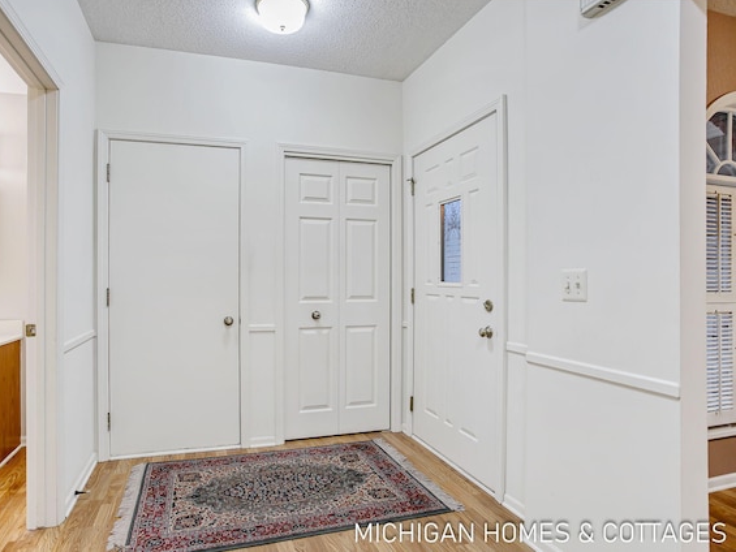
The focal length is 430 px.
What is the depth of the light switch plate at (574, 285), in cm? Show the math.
Opposite edges: (574, 268), (574, 302)
Real span: about 12.7 cm
Span in pixels = 302 - 268 = 34 px
Depth = focal length * real span / span in pixels = 430 * 12.7 / 34 = 160.6 cm
